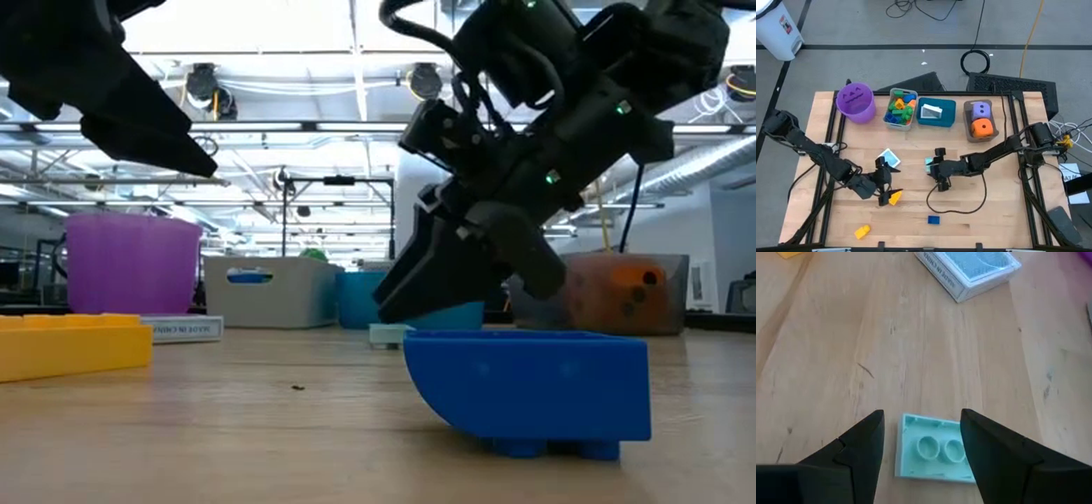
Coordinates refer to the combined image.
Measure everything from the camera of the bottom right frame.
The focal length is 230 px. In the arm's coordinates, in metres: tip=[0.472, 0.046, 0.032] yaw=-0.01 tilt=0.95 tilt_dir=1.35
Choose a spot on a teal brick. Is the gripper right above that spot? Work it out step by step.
Teal brick: pixel (933, 451)
Where the gripper would land: (908, 431)
Error right in the picture ≈ 0.014 m
Error up in the picture ≈ -0.011 m
Picture right, in the arm's axes = (cos(yaw), sin(yaw)) = (cos(-0.01), sin(-0.01)) = (1.000, -0.010)
Picture up, in the arm's axes = (-sin(yaw), cos(yaw)) = (0.010, 1.000)
Move = error right × picture right + error up × picture up = 0.014 × (1.000, -0.010) + (-0.011) × (0.010, 1.000) = (0.014, -0.011) m
Target = tip + move = (0.472, 0.046) + (0.014, -0.011) = (0.486, 0.035) m
Length of the move = √(0.014² + (-0.011)²) = 0.018 m
Lined up (within 0.02 m)? 0.018 < 0.02, so yes
